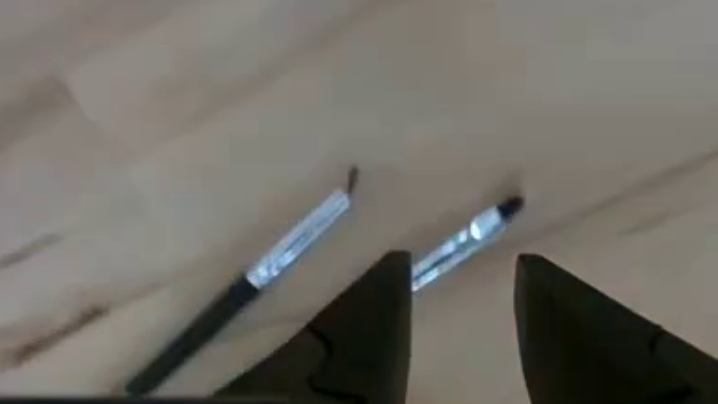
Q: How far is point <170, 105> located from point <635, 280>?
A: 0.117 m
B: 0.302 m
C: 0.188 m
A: A
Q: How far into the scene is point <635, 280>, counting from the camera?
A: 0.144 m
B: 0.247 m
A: A
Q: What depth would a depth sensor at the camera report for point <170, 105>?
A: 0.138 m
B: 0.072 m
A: A
